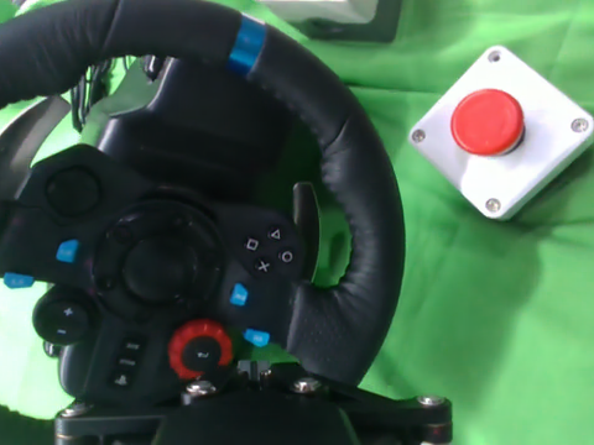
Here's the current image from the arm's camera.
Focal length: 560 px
camera-nearest of the wheel seen at (348, 173) and pixel (434, 371)	the wheel seen at (348, 173)
camera-nearest of pixel (530, 289) and pixel (40, 365)	pixel (530, 289)
camera-nearest of pixel (381, 183) and pixel (468, 207)	pixel (381, 183)
camera-nearest of pixel (526, 335) and pixel (30, 158)	pixel (30, 158)
the wheel seen at (348, 173) → the red button seen at (501, 132) length	0.078 m
